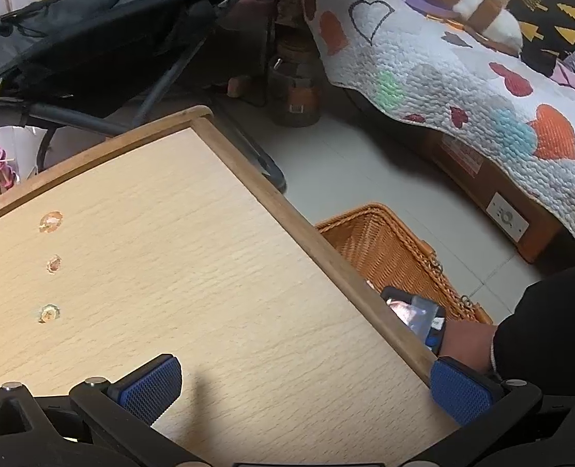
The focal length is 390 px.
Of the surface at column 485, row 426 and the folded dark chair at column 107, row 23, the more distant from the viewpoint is the folded dark chair at column 107, row 23.
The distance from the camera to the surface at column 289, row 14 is 95.4 cm.
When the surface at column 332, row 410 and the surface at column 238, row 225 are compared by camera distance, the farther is the surface at column 238, row 225.
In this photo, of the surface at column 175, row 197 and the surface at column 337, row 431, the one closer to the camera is the surface at column 337, row 431.
